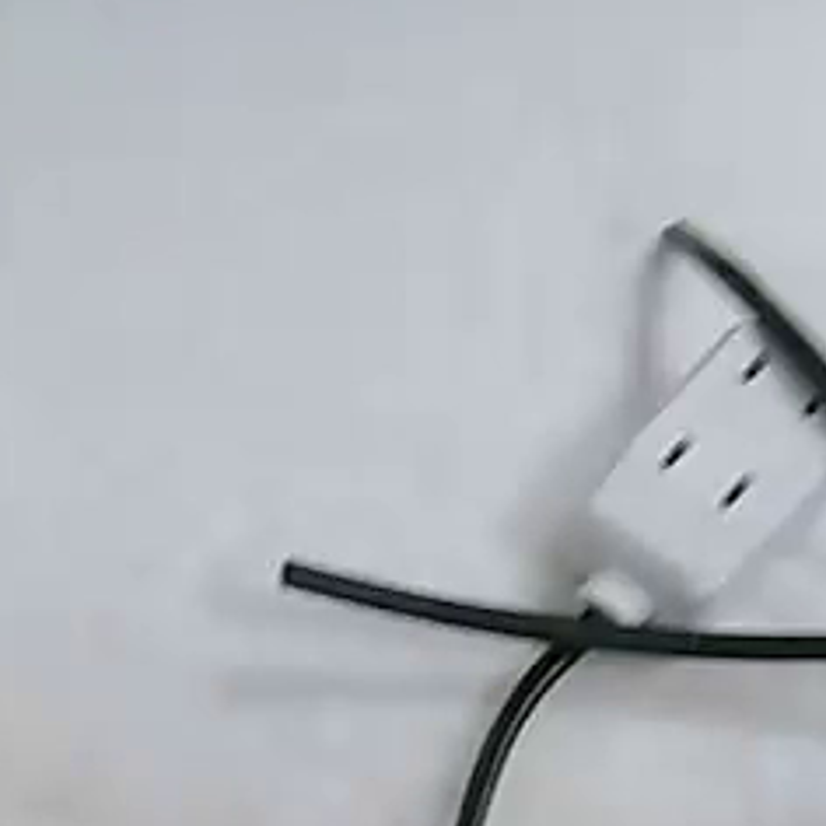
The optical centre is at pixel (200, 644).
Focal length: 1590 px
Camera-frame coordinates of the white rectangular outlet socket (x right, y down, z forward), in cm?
(7.8, -2.6, 23.9)

